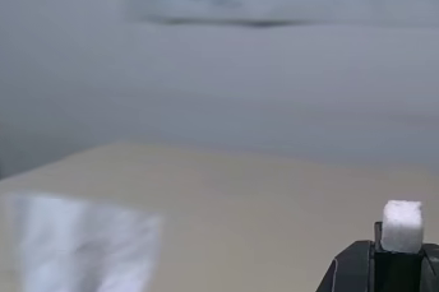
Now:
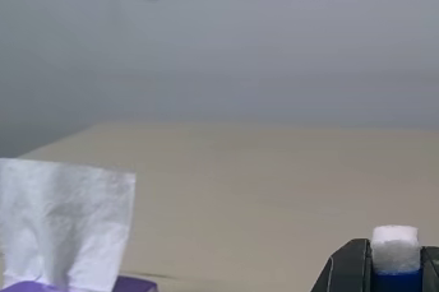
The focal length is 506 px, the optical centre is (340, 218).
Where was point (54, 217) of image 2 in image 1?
[78, 254]
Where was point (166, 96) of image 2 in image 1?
[174, 117]
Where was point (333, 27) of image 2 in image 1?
[344, 63]
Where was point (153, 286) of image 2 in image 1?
out of view
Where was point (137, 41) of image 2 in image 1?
[150, 62]
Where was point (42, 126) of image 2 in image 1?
[47, 138]
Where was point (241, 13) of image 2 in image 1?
[255, 43]
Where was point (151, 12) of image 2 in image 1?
[166, 35]
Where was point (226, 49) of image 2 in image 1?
[237, 76]
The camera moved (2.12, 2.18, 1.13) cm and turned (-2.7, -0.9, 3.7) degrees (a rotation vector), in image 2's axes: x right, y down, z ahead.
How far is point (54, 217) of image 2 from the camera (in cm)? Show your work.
In image 1: (78, 254)
Lens distortion: small
Corrected for the turn = (78, 254) rotated by (2.7, 0.9, -3.7) degrees = (91, 246)
Disparity in x = 91 − 54 = 37 px
Pixels from centre = 91 − 340 = -249 px
Depth = (focal length × move right − pixels from centre × move ahead) / disparity = (506 × 2.12 − (-249) × 1.13) / 37 = (1072.72 − (-281.37)) / 37 = 1354.09 / 37 = 36.6 cm
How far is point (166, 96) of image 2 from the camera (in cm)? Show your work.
In image 1: (174, 117)
Lens distortion: small
Corrected for the turn = (174, 117) rotated by (2.7, 0.9, -3.7) degrees = (174, 103)
Disparity in x = 174 − 166 = 8 px, too small to triangulate
Depth ≈ 157.1 cm
